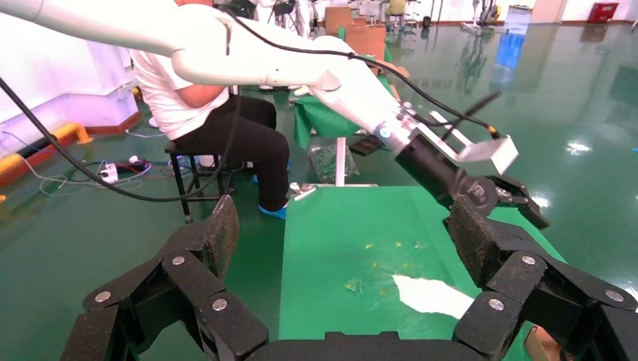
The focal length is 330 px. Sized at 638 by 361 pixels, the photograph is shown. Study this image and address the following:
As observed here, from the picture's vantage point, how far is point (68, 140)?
96.89 inches

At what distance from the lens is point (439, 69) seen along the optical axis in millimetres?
3498

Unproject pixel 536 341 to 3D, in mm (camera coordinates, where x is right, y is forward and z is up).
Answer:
(318, 481, -233)

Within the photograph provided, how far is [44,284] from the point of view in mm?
1441

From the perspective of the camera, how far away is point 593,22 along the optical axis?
508.7cm

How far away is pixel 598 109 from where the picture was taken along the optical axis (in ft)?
9.233

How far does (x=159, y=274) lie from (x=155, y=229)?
184.1cm

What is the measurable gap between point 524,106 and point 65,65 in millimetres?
3674

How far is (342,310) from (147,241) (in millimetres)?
1424

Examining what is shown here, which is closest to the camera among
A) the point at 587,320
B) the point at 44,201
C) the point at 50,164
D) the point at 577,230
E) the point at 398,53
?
the point at 587,320

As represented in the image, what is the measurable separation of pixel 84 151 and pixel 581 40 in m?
5.792

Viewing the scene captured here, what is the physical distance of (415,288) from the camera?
1.981ft

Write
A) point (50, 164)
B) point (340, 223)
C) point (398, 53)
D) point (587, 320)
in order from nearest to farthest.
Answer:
point (587, 320), point (340, 223), point (50, 164), point (398, 53)

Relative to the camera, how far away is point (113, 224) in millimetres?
1759

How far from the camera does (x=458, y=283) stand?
2.006 ft

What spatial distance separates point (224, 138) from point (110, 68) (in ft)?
6.399

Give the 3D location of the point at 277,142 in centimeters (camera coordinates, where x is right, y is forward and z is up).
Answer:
(-17.8, 133.4, 16.9)

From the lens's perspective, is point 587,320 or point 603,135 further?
point 603,135

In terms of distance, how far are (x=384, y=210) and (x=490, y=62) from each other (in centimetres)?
370.8

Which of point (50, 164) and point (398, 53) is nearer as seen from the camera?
point (50, 164)

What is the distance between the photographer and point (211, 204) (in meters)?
1.889

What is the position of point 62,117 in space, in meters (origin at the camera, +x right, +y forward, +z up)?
(-1.984, 2.487, 0.509)

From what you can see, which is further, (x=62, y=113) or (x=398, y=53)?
(x=398, y=53)
